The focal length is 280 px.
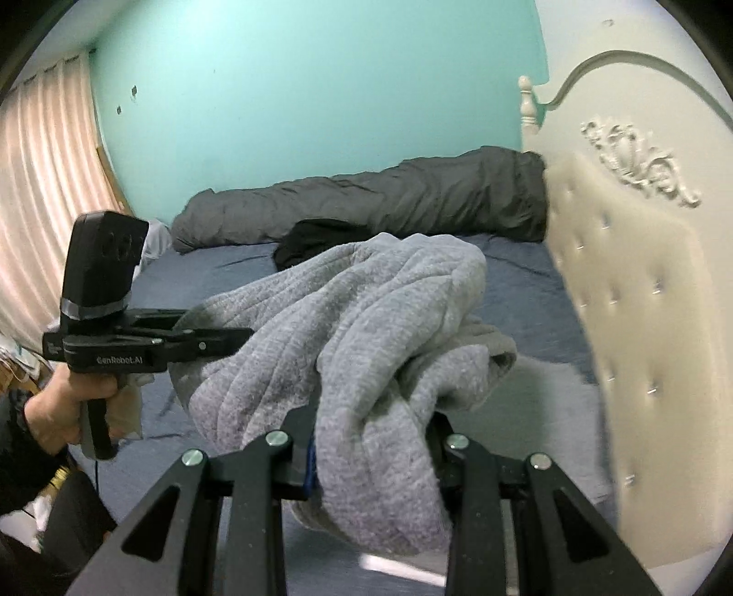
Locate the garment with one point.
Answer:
(366,321)

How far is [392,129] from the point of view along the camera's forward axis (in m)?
0.88

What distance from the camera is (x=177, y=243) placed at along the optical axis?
1202 millimetres

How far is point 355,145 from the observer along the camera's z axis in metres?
0.97

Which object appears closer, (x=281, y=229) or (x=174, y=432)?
(x=174, y=432)

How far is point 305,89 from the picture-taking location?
2.726 ft

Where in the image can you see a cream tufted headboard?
[642,284]

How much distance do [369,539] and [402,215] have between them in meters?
0.91

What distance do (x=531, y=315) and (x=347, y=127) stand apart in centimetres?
91.5

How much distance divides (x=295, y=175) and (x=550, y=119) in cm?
103.4

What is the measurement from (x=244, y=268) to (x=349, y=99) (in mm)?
763

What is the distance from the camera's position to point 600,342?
377mm

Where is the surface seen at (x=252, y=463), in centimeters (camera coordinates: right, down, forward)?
(-3.3, 4.3, 6.9)

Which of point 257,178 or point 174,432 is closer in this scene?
point 174,432

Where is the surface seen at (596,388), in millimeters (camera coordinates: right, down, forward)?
(413, 132, 373)

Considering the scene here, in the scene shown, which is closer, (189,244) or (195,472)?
(195,472)

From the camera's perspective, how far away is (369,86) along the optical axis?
777mm

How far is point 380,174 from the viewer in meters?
0.98

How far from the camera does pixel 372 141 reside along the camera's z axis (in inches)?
36.86

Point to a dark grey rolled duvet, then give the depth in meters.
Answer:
(376,196), 0.940 meters
